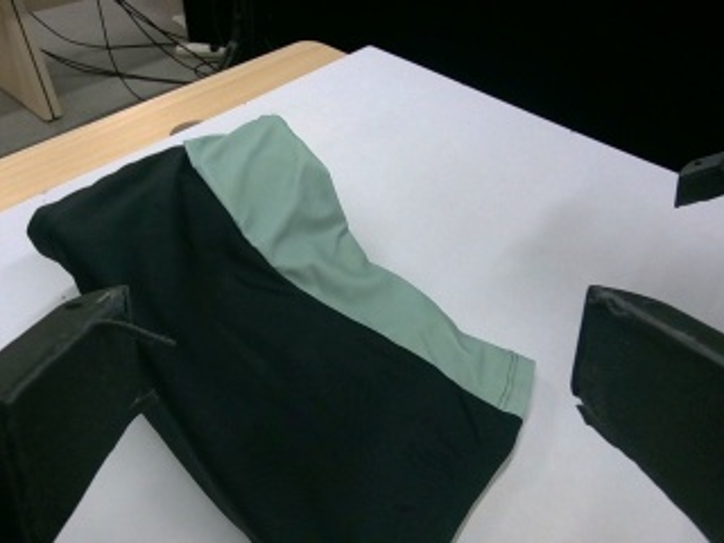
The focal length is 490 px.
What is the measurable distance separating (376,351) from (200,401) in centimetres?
9.3

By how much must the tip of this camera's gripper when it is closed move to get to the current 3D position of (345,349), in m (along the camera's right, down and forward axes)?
(-0.008, 0.032, 0.138)

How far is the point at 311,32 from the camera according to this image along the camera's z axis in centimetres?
126.3

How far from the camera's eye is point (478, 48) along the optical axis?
0.925 meters

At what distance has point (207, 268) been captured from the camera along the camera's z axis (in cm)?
24.6

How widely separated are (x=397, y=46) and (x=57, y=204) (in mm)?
962

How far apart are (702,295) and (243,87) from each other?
0.464 meters

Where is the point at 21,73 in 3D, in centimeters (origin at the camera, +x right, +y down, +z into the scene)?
(-110.0, -64.1, 148.1)

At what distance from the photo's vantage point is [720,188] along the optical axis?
0.274 m

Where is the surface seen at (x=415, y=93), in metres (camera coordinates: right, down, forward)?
(0.054, -0.186, 0.522)

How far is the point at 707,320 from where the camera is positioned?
0.351 metres

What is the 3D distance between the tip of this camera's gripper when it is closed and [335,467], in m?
0.129

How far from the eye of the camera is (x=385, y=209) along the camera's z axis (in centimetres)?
39.0

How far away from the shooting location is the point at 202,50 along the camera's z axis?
1.769 metres

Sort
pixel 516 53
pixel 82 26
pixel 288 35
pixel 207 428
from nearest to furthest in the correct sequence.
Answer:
pixel 207 428 < pixel 516 53 < pixel 288 35 < pixel 82 26

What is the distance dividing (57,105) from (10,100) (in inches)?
9.92

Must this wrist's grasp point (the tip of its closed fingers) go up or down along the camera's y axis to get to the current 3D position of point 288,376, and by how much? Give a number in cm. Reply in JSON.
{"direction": "down", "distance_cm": 4.2}

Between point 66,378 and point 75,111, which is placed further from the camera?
point 75,111

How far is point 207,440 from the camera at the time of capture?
7.79 inches

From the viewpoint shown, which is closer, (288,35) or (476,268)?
(476,268)

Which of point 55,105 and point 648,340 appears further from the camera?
point 55,105

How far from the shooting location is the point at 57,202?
0.251 metres

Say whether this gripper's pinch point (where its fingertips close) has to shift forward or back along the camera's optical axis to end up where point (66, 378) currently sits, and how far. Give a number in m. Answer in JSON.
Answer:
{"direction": "back", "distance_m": 0.048}

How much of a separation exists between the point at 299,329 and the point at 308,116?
11.30 inches

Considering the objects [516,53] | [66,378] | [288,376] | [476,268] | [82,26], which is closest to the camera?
[66,378]

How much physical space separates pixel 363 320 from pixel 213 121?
281 millimetres

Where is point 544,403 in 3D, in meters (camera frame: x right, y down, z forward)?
(0.103, 0.076, 0.289)
